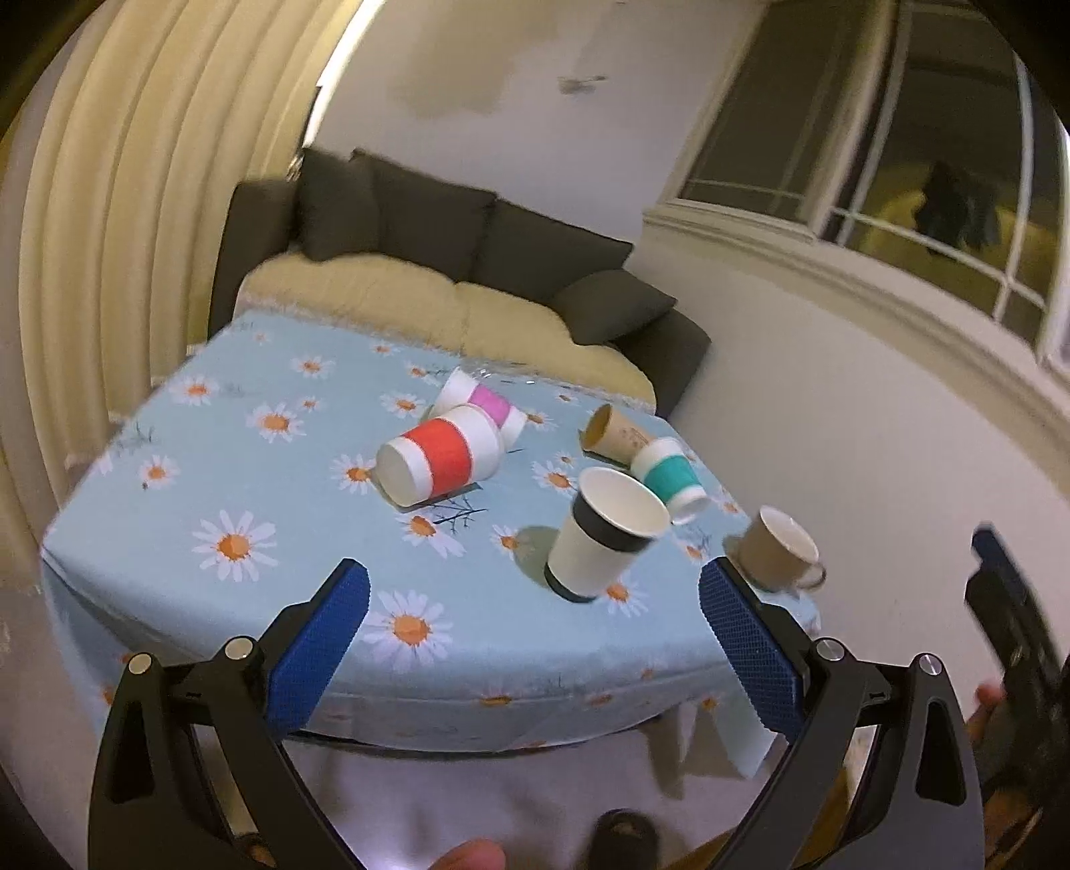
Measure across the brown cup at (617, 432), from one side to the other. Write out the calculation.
Physical size: about 6.1 cm
Edge pixels: (599, 454), (629, 418)
Apparent size = sqrt((629 - 599)^2 + (454 - 418)^2) = 47 px
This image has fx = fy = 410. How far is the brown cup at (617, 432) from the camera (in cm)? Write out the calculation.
Distance from the camera = focal length * physical size / apparent size = 410 * 6.1 / 47 = 53.2 cm
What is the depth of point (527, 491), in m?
0.420
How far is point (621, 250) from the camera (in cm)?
138.5
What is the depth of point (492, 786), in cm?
46.6
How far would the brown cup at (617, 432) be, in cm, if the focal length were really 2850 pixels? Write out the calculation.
Distance from the camera = focal length * physical size / apparent size = 2850 * 6.1 / 47 = 369.9 cm
